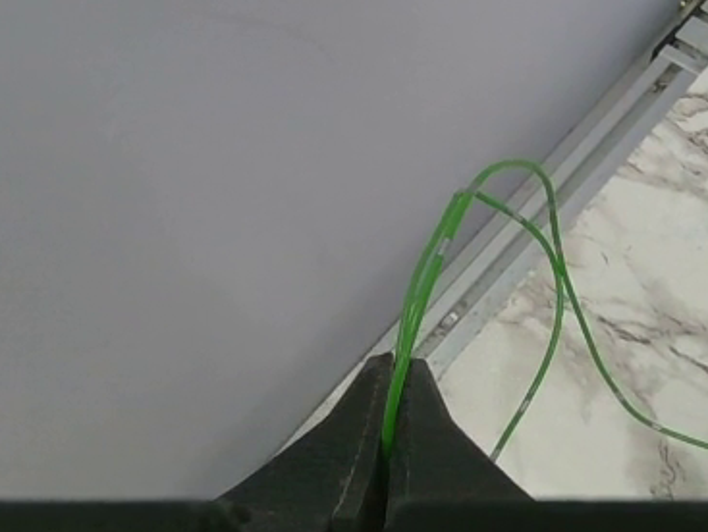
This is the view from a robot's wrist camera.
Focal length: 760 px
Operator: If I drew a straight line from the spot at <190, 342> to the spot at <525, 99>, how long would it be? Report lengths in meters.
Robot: Looks like 0.230 meters.
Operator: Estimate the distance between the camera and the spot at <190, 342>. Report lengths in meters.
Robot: Around 0.314 meters.
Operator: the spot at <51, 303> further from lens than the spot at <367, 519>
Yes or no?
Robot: yes
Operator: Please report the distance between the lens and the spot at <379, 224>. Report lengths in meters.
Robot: About 0.375 meters from the camera.
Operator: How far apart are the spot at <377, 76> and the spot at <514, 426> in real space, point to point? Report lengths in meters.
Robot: Somewhere around 0.200 meters.
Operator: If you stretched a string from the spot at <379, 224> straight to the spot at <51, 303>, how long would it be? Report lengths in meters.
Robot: That's roughly 0.171 meters.
